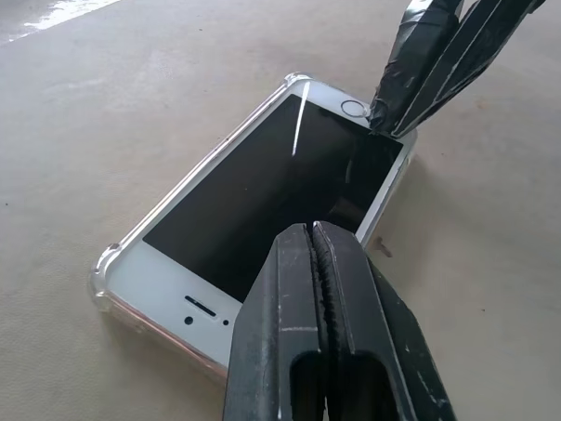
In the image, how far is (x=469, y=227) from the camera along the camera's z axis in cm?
14.1

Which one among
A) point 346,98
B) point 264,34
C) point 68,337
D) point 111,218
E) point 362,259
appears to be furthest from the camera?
point 264,34

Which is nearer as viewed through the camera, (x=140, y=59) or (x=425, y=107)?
(x=425, y=107)

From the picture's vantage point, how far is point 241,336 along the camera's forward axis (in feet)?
0.201

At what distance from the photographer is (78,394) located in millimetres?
90

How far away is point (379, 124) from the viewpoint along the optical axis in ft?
0.437

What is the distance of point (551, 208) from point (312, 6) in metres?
0.169

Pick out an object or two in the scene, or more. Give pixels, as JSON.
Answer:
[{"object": "white smartphone", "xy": [258, 190]}, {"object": "clear plastic phone case", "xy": [104, 280]}]

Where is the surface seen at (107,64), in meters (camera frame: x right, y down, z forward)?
(-0.076, -0.065, 0.160)

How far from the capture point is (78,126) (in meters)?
0.138

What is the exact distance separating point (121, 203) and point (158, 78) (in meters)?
0.069

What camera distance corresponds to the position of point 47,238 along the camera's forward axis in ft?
0.365

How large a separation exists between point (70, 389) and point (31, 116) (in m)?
0.102

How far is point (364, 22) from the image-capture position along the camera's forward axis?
22.1 centimetres

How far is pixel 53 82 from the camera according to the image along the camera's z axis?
0.148 meters

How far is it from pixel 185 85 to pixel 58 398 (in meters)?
0.125

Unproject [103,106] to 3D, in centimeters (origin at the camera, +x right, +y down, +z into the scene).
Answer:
(-7.1, -4.2, 14.6)

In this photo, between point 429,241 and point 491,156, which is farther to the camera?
point 491,156
